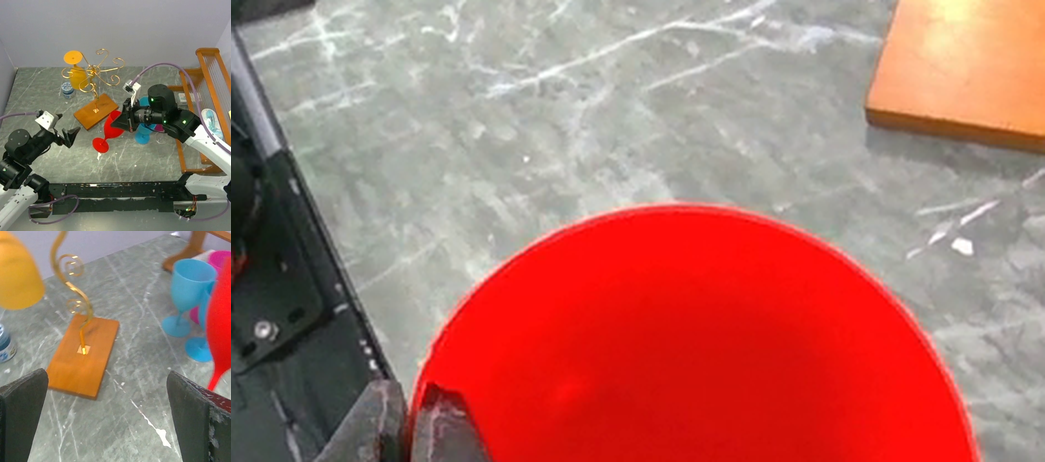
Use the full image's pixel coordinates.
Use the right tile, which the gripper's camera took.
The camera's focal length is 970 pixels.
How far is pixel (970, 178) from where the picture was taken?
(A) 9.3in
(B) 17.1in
(B) 17.1in
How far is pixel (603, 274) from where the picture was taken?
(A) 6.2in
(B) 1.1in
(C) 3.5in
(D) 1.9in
(A) 6.2in
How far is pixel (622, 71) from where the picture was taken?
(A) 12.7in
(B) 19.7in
(B) 19.7in
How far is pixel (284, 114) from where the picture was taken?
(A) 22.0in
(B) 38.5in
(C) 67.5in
(A) 22.0in
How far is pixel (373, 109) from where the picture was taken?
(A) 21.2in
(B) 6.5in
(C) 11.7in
(A) 21.2in
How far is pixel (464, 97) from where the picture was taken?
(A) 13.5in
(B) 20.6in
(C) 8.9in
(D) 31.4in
(B) 20.6in
